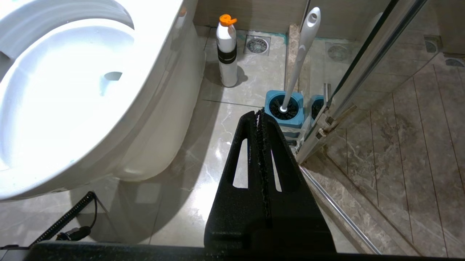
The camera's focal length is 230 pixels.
The span of the white bottle from edge to edge is 0.054 m.
Measured in 3D, the distance from the white bottle at 226,42 to the orange cap at 226,21 is 0.060 m.
